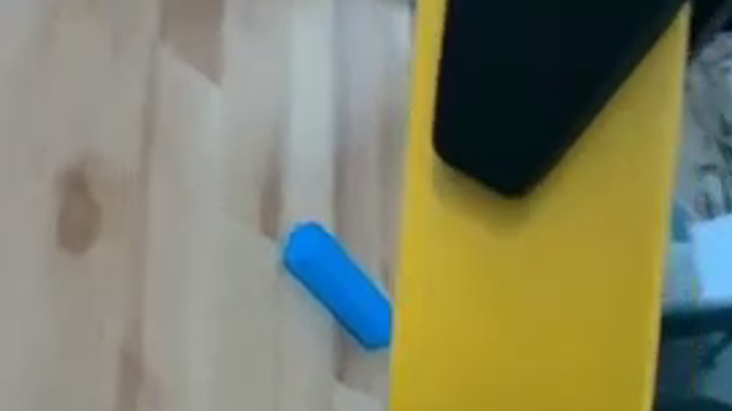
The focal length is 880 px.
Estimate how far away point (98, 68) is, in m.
0.345
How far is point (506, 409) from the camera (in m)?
0.099
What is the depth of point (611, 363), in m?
0.096
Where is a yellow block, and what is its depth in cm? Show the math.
Position in the image: (525, 333)
Edges: (394, 304), (658, 324)
Size in the image = √((658 - 394)² + (324 - 304)²) = 265 px
True size ≈ 3.0 cm
Distance = focal length · true size / size in the image = 880 · 3.0 / 265 = 10.0 cm
